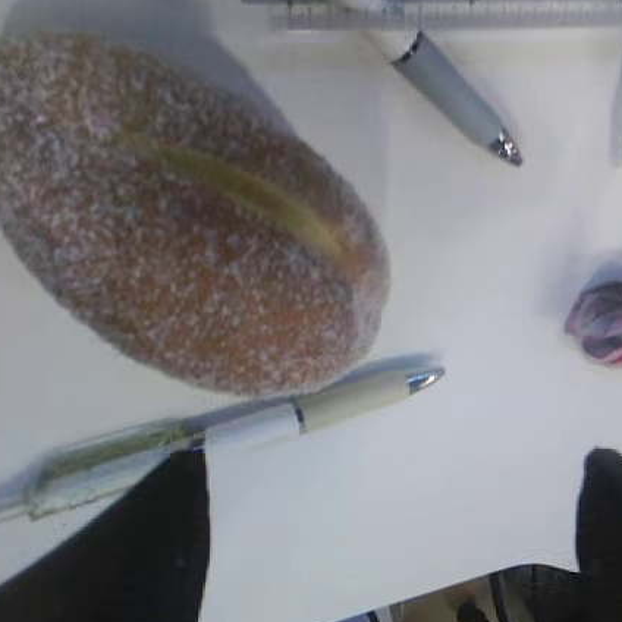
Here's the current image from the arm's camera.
In the gripper frame, how far must I translate up or down so I'm aligned with the bread at (x=191, y=229) in centimetres? No need to be exact. Tell me briefly.
Answer:
Should be 4 cm up.
Estimate how much forward motion is left before the fingertips come level with the bread at (x=191, y=229). In centimetres, please. No need to be exact. Tell me briefly.
Answer:
About 4 cm along the axis.
The gripper must shift which way to line up with the bread at (x=191, y=229), left or right? Tell me briefly.
Answer:
Confirmed: left.
